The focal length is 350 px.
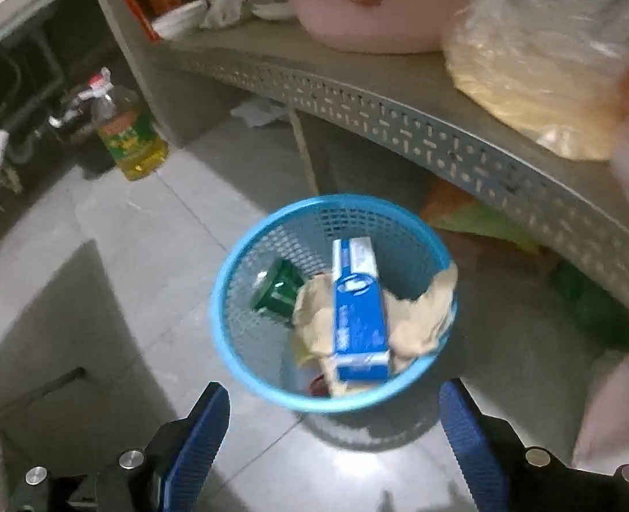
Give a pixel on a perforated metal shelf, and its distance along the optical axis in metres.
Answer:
(418, 134), 0.296 metres

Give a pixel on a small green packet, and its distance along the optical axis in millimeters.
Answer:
(275, 292), 421 millimeters

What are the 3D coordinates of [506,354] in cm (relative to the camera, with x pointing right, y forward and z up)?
(28.7, 45.6, -14.1)

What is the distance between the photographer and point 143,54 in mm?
757

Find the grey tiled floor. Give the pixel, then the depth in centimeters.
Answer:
(189, 243), 75.8 centimeters

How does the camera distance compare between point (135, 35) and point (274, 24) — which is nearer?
point (274, 24)

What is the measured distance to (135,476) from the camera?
0.214ft

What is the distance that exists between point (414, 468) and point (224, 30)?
816 millimetres

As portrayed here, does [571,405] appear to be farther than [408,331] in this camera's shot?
Yes

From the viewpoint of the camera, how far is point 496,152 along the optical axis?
240mm

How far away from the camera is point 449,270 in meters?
0.329

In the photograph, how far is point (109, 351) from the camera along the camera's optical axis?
63.2 centimetres

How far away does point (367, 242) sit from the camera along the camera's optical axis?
426 mm

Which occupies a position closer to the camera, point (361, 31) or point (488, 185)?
point (488, 185)

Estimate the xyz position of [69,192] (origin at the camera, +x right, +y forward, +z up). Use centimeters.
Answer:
(-92.1, 108.3, 26.9)

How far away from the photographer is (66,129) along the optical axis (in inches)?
34.69

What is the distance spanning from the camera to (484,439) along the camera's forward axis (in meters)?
0.079

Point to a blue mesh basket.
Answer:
(327, 307)

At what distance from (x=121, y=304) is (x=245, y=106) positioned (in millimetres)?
683

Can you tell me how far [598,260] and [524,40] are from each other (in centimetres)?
17.2

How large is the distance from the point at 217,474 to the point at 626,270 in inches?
22.58
